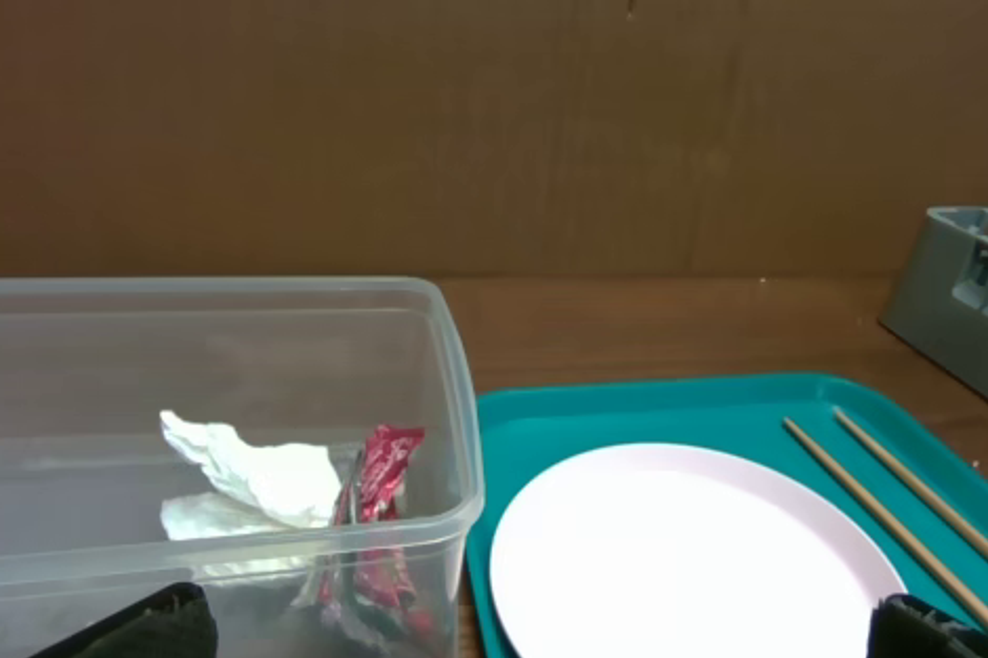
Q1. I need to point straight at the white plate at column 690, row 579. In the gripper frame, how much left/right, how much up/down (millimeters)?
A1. Right: 69 mm and down: 151 mm.

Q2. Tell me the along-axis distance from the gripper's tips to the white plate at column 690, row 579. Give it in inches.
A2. 6.9 in.

